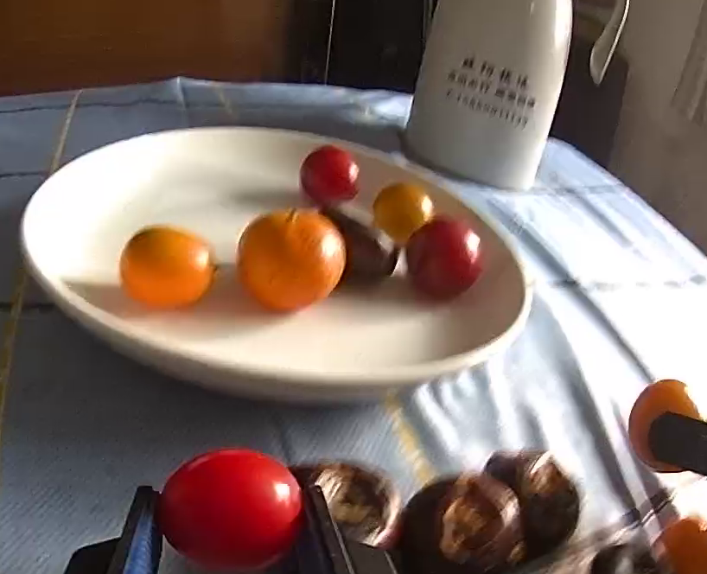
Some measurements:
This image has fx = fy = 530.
Prompt: How far off is the surface at x=352, y=555 from whoever took this picture? (Unit: cm)
Response: About 8.6 cm

Prompt: Distance of the surface at x=211, y=207 from camera < 13 cm? (yes/no)
Response: No

Prompt: Which is the more distant of the surface at x=559, y=33 and the surface at x=565, y=136?
Response: The surface at x=565, y=136

Prompt: Distance of the surface at x=261, y=257 from the lens? (Unit: cm)
Response: About 22.0 cm

Prompt: Could you check if the surface at x=28, y=132 is closer to the camera than 20 cm? (yes/no)
Response: No

